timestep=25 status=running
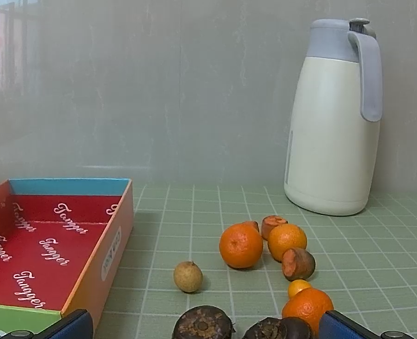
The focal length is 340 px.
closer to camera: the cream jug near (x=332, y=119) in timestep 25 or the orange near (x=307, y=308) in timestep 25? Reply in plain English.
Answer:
Out of the cream jug near (x=332, y=119) in timestep 25 and the orange near (x=307, y=308) in timestep 25, closest to the camera is the orange.
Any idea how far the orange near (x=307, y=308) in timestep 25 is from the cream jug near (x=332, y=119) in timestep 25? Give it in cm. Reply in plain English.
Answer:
distance from the orange near (x=307, y=308) in timestep 25 to the cream jug near (x=332, y=119) in timestep 25 is roughly 26.9 centimetres
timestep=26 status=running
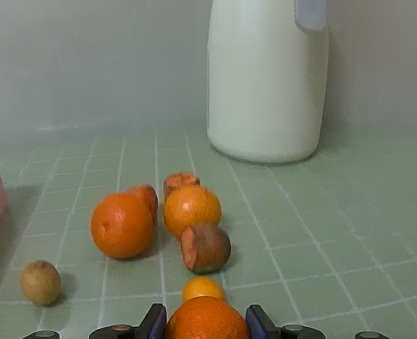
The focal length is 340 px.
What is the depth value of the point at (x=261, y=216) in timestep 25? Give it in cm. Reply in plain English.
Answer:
The z-distance from the camera to the point at (x=261, y=216) in timestep 25 is 43.9 centimetres.
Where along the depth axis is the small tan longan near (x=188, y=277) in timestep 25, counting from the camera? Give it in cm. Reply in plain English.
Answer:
Relative to the camera, the small tan longan near (x=188, y=277) in timestep 25 sits at a depth of 27.3 centimetres.
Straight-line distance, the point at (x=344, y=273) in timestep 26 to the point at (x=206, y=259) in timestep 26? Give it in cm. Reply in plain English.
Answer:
A straight line from the point at (x=344, y=273) in timestep 26 to the point at (x=206, y=259) in timestep 26 would be 9.3 centimetres long.
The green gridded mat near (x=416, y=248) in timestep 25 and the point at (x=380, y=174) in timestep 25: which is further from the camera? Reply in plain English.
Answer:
Between the green gridded mat near (x=416, y=248) in timestep 25 and the point at (x=380, y=174) in timestep 25, the more distant from the lens is the point at (x=380, y=174) in timestep 25.
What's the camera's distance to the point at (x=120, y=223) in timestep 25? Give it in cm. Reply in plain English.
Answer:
The camera sees the point at (x=120, y=223) in timestep 25 at a depth of 32.1 centimetres.
